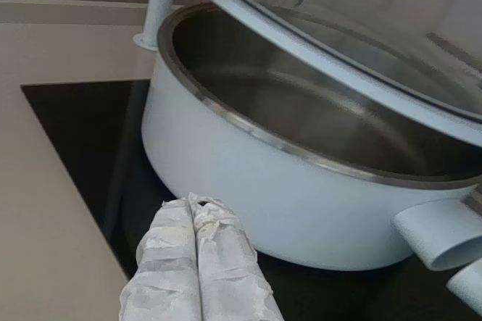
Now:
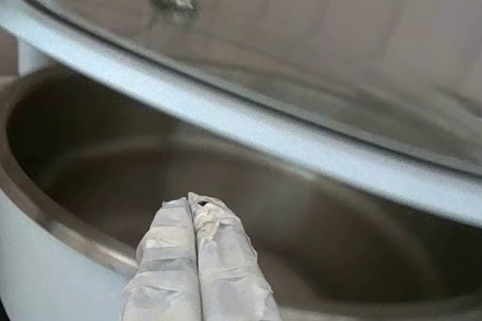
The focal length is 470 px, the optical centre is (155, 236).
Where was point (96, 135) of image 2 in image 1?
[212, 60]
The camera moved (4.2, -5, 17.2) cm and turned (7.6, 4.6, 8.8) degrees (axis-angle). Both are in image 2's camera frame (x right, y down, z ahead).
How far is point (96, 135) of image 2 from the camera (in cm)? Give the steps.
Match in image 1: (212, 60)
Lens distortion: small
Corrected for the turn = (212, 60) rotated by (-7.6, -4.6, -8.8) degrees = (151, 125)
Disparity in x = 151 - 96 = 55 px
Pixels from centre = 151 - 155 = -4 px
Depth = (focal length * move right - pixels from centre * move ahead) / disparity = (470 * 4.2 - (-4) * 17.2) / 55 = (1974 - (-68.8)) / 55 = 2042.8 / 55 = 37.1 cm
